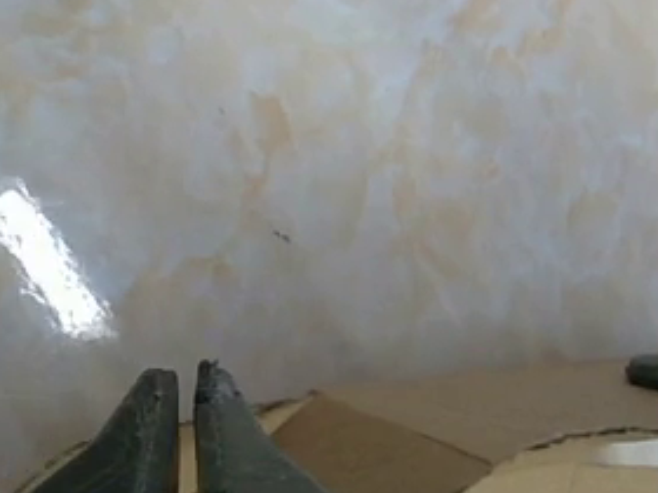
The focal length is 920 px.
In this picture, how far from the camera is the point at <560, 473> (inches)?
14.5 in
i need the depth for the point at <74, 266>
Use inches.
10.2 in
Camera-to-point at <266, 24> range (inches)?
12.1 in
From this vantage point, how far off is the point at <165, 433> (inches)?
4.4 in
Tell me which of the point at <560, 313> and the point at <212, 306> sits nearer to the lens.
the point at <212, 306>
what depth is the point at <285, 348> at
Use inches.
11.8 in
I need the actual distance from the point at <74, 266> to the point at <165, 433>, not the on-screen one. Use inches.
6.2 in
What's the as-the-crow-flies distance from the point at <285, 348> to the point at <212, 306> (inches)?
1.2 in
